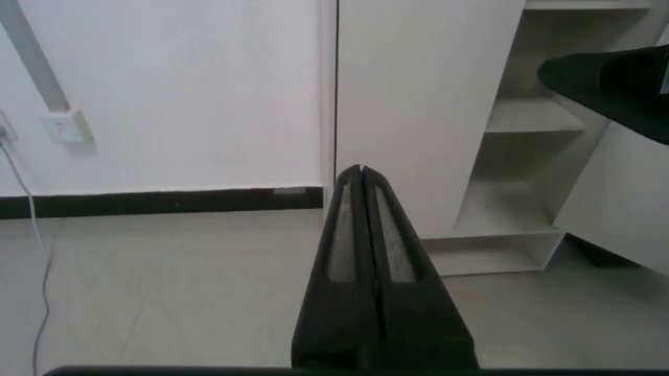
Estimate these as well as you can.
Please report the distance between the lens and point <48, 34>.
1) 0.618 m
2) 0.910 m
1) 0.618 m
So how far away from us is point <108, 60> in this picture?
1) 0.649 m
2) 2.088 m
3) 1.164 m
1) 0.649 m
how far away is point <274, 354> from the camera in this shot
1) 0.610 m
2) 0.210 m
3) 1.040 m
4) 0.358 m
1) 0.610 m
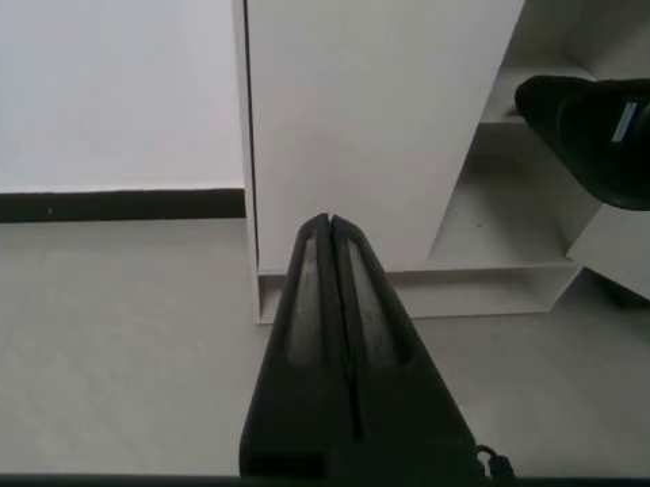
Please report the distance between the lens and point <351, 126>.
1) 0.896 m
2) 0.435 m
2) 0.435 m
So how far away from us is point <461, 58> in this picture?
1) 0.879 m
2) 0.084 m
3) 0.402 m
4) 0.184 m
3) 0.402 m
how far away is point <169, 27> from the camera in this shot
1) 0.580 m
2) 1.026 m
1) 0.580 m
